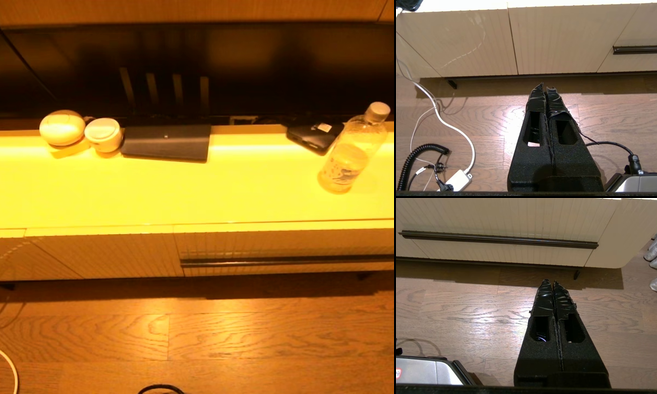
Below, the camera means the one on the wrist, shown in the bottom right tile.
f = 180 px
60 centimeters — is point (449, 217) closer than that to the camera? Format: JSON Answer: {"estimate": true}
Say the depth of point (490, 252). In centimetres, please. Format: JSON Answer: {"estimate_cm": 62.9}
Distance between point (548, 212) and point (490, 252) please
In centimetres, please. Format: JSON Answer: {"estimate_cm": 26.7}
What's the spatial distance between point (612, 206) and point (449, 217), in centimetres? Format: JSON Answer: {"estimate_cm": 41.9}
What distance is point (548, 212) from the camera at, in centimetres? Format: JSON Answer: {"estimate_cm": 44.1}
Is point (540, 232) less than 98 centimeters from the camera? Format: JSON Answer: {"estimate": true}
